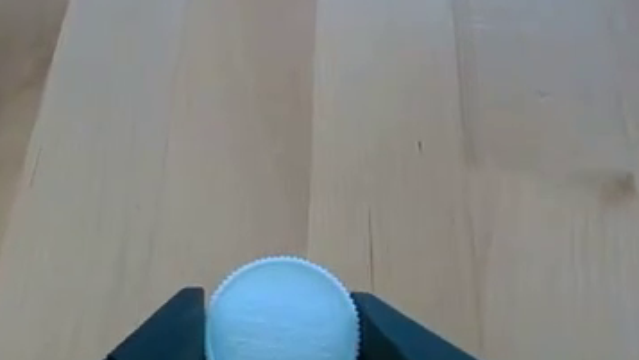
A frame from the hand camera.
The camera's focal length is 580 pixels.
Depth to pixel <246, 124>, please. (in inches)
7.4 in

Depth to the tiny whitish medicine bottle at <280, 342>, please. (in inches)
3.7 in

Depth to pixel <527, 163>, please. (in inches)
7.3 in

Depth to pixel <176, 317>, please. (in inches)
3.4 in

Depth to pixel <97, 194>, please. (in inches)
6.9 in

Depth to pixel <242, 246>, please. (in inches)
6.6 in

